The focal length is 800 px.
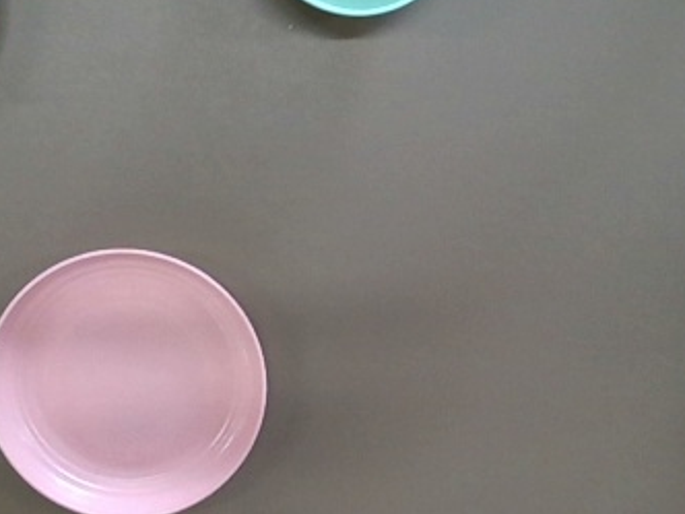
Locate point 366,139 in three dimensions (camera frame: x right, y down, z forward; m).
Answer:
(0.015, -0.082, 0.574)

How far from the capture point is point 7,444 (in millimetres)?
534

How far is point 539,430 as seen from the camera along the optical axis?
2.056 feet

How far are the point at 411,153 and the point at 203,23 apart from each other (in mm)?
171

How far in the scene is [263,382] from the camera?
559mm

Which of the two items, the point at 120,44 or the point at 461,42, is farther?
the point at 461,42

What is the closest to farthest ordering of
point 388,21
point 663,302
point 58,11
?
1. point 58,11
2. point 388,21
3. point 663,302

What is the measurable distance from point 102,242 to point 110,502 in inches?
7.50

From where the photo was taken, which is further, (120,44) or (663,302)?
(663,302)

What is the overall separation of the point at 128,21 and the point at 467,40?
0.233 metres

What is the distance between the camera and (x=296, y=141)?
0.565m

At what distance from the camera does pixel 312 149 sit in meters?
0.568

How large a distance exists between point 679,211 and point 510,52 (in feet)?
0.565

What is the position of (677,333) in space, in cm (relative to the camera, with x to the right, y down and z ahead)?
(24.7, 5.8, 63.5)

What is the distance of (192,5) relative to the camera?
54.1cm

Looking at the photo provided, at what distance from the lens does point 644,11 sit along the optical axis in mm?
596

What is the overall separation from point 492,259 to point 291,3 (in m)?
0.230

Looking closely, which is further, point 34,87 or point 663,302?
point 663,302

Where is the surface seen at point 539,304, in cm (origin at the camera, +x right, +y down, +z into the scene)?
(14.2, 3.6, 61.3)

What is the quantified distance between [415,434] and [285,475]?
0.337 feet

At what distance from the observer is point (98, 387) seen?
562 mm

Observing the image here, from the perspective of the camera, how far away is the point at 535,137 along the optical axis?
595mm

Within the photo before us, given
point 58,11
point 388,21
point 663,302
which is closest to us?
point 58,11
